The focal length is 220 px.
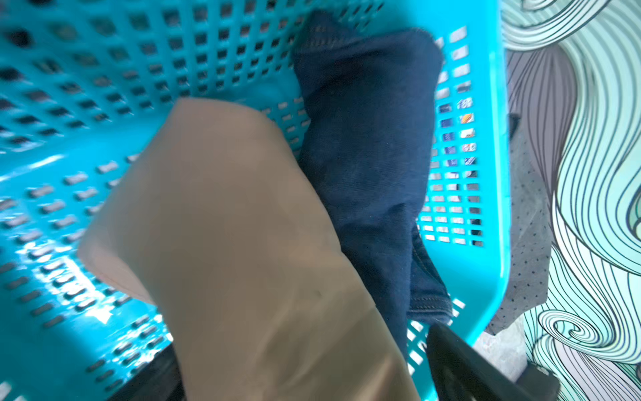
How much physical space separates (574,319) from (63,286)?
833 millimetres

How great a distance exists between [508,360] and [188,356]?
2.442 feet

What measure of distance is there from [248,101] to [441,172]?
0.546 feet

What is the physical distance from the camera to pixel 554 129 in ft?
1.20

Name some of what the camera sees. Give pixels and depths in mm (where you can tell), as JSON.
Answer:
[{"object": "denim skirt", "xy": [367, 139], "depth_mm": 128}, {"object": "tan skirt", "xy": [243, 243]}, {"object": "teal basket", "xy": [492, 174], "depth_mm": 167}]

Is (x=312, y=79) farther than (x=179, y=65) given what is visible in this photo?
Yes

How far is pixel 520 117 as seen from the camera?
38.3 centimetres

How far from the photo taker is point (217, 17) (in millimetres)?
102

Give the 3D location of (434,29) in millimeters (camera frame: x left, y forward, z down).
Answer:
(-75, 144, -104)

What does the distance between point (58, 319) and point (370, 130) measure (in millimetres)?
208

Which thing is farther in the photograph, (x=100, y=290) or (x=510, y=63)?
(x=510, y=63)

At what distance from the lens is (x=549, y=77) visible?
341 mm

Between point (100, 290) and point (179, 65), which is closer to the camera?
point (179, 65)

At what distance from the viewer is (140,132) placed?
135 mm

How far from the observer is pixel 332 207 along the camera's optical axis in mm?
136

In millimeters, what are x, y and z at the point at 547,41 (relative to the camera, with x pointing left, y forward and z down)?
(-335, 326, -219)

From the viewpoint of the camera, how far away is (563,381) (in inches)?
23.41

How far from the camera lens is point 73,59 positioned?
8.8cm
